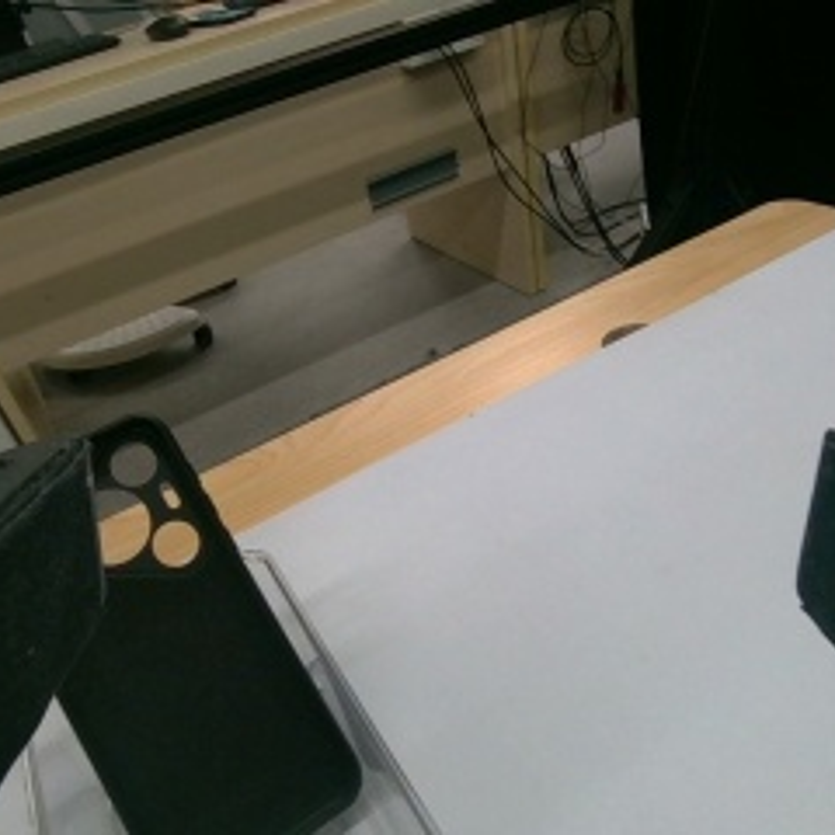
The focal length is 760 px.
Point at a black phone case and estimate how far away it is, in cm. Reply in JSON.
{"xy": [210, 735], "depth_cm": 27.1}
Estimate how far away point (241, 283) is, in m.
2.230
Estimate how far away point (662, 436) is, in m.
0.408
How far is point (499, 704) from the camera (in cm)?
30.3
